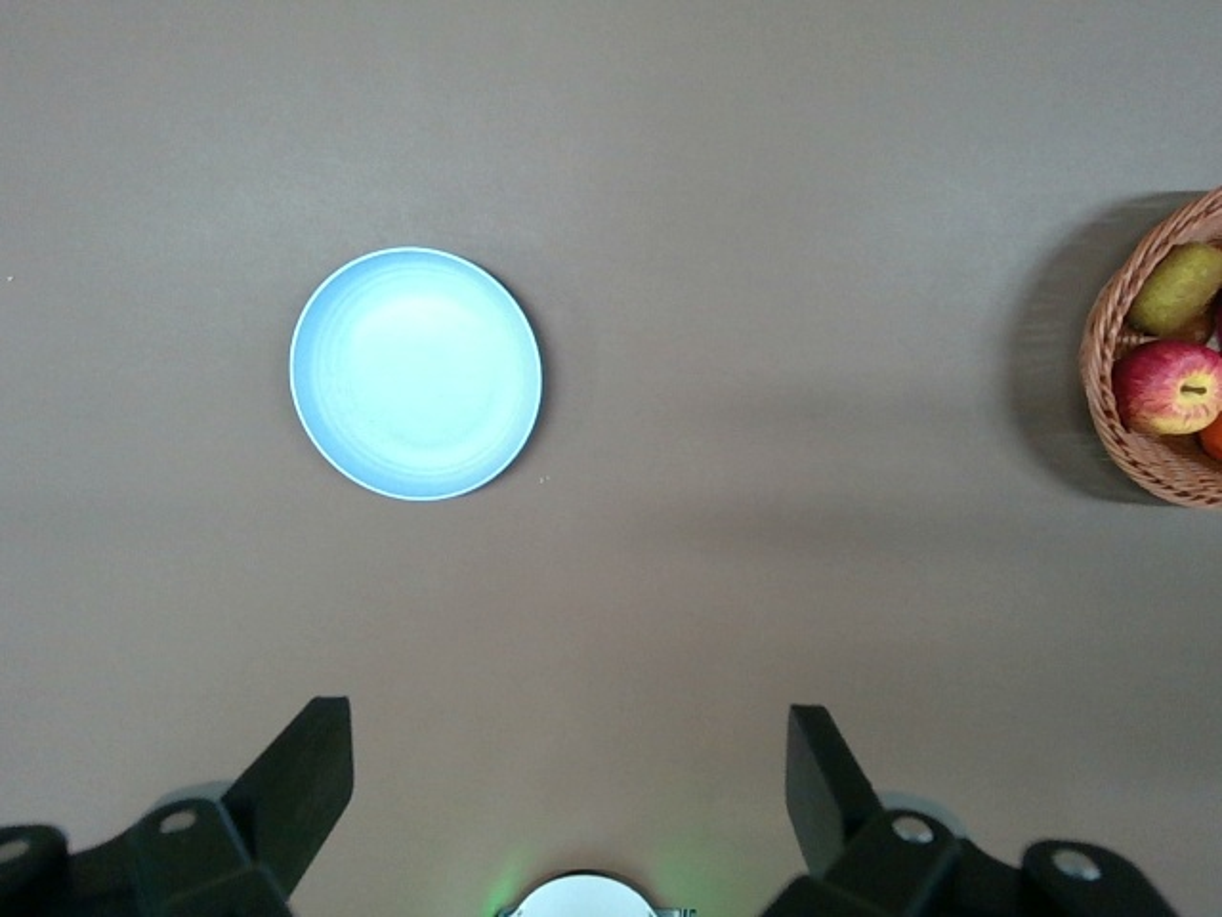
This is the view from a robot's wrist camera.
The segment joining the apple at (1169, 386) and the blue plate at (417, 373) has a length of 0.569 metres.
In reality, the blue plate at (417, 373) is 0.201 metres wide.
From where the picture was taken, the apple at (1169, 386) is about 0.534 metres away.
